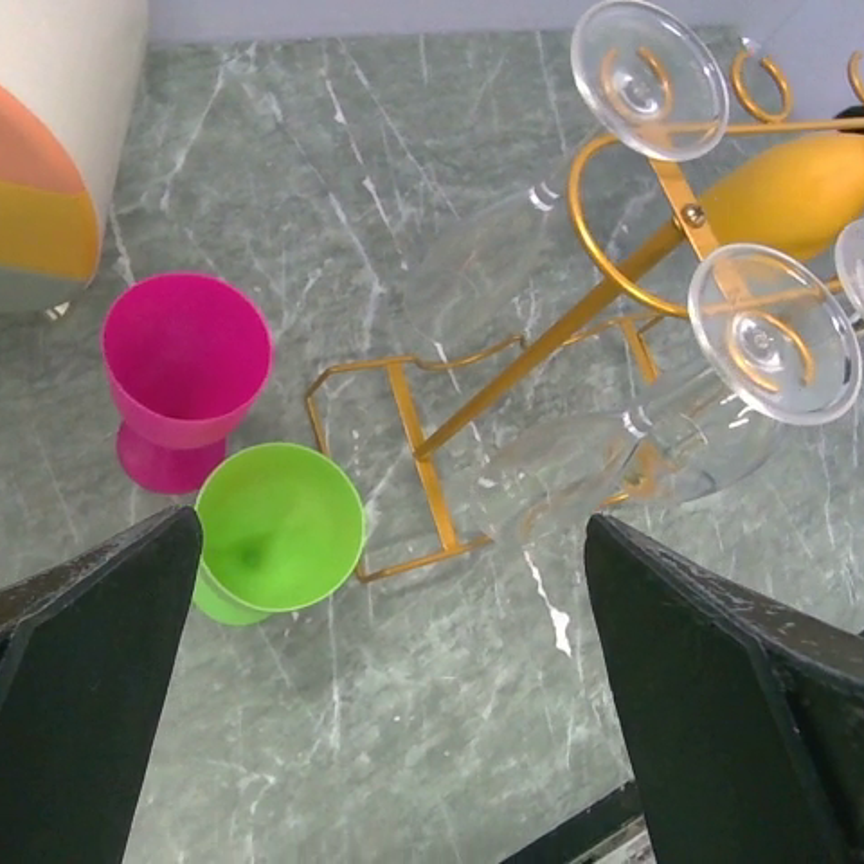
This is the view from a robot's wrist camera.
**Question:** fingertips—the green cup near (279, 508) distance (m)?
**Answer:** 0.276 m.

